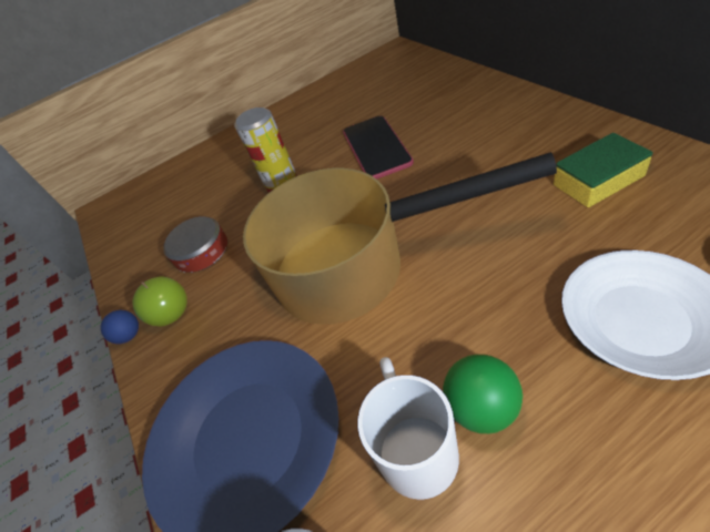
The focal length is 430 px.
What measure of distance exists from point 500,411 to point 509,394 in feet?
0.052

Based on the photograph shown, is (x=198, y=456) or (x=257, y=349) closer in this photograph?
(x=198, y=456)

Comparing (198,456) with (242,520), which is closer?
(242,520)

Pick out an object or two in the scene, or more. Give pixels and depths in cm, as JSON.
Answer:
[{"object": "pot", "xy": [342, 226], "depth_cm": 59.5}, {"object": "can", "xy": [195, 244], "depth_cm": 59.4}, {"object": "ball", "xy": [483, 394], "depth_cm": 34.2}]

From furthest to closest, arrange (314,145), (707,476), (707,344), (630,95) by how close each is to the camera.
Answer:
(314,145) → (630,95) → (707,344) → (707,476)

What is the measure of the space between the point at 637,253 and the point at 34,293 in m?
2.366

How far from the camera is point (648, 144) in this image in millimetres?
567

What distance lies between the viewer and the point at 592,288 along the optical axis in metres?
0.440

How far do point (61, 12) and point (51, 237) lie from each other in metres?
1.217

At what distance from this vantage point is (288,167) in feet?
2.088

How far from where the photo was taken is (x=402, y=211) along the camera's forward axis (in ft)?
1.506

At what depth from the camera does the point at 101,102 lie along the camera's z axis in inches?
28.57

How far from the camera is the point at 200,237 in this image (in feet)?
1.972

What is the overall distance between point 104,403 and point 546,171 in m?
1.623

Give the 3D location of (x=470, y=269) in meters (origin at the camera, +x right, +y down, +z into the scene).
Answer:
(0.136, 0.005, 0.502)

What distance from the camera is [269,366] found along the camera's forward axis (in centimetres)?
46.7

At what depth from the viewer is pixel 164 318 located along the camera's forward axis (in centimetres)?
52.5

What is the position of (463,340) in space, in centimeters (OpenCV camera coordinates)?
(11.2, 7.8, 44.6)
